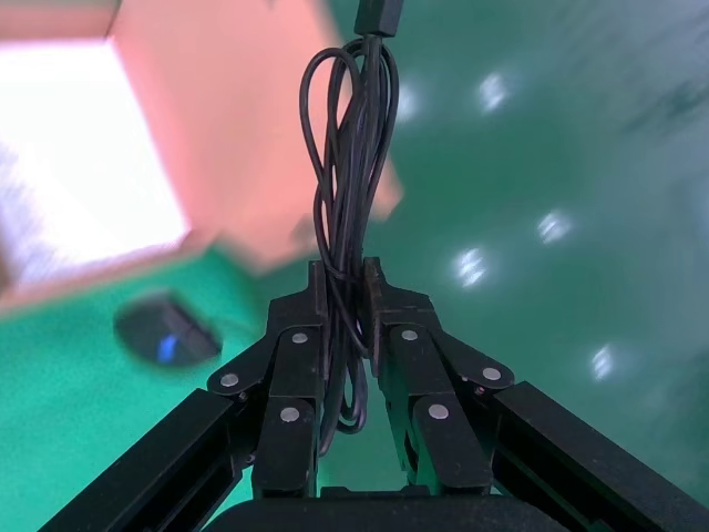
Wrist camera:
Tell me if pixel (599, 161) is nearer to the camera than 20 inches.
no
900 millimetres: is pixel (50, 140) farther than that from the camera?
no
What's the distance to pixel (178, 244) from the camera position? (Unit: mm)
Somewhere near 451 millimetres.
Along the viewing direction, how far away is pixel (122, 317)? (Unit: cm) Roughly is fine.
It's 41 centimetres away.
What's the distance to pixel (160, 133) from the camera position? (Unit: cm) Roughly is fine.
Somewhere near 46 centimetres.
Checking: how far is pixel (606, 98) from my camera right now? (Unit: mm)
Its depth is about 1144 millimetres.
